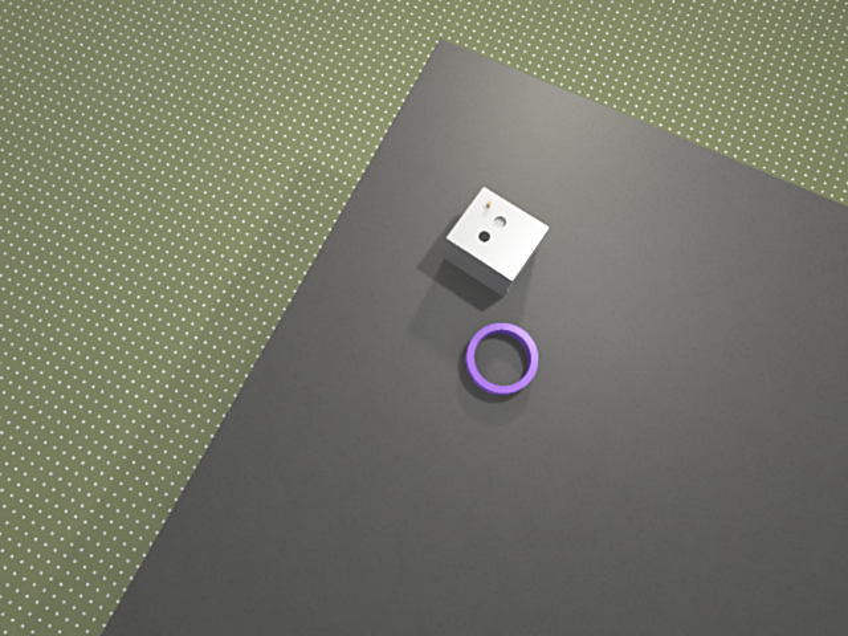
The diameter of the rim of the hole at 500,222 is 1.7 cm.
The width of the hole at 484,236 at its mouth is 1.6 cm.
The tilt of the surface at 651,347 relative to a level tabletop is 0 deg.
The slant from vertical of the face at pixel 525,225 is 90 deg.
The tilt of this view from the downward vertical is 14 deg.
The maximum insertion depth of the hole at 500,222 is 0.9 cm.
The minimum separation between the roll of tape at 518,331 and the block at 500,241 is 4.3 cm.
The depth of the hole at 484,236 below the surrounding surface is 3.1 cm.
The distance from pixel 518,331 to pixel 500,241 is 12.3 cm.
